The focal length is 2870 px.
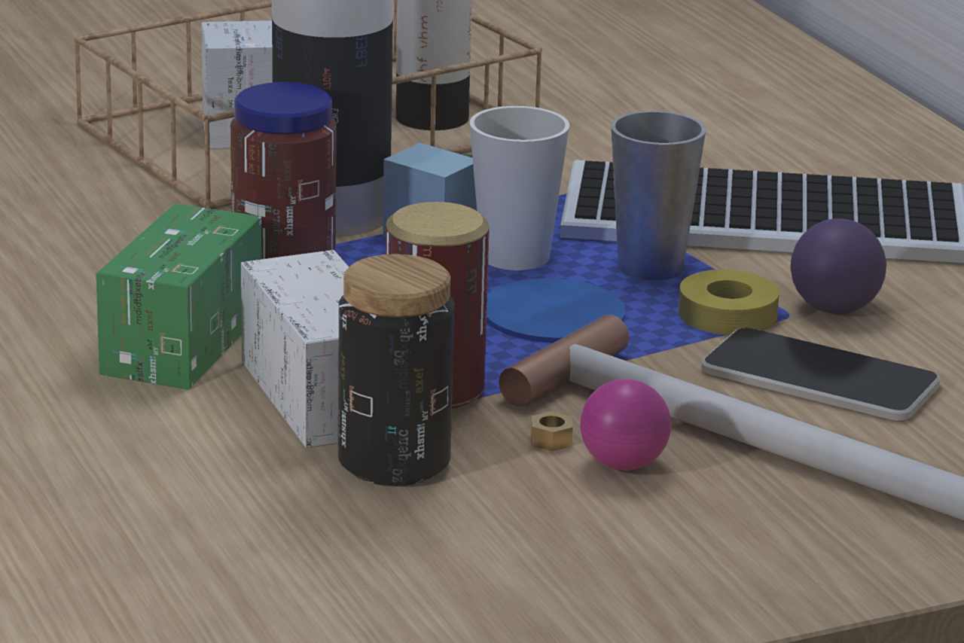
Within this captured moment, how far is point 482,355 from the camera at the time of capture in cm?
186.5

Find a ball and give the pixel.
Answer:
(838, 266)

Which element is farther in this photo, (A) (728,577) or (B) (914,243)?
(B) (914,243)

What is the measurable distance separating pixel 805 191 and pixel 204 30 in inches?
19.38

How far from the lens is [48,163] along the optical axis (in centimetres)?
223.7

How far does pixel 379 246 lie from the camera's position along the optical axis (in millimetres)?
2105

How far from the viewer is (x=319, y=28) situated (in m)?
2.052

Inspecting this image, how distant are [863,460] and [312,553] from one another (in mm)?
347

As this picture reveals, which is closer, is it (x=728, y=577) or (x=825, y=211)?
(x=728, y=577)

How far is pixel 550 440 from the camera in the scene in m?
1.811

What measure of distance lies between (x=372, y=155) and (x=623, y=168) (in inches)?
7.72

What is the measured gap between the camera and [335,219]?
2037 millimetres

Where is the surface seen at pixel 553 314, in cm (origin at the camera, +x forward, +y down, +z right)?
(199.4, -0.5, 4.9)

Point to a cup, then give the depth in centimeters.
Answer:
[654, 190], 202.5 centimeters

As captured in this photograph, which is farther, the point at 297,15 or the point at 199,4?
the point at 199,4

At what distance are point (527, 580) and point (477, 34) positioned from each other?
970mm

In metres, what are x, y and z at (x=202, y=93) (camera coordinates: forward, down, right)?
(2.314, -0.183, -0.225)

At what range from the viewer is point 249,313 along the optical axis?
188.6cm

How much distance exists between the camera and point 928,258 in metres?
2.101
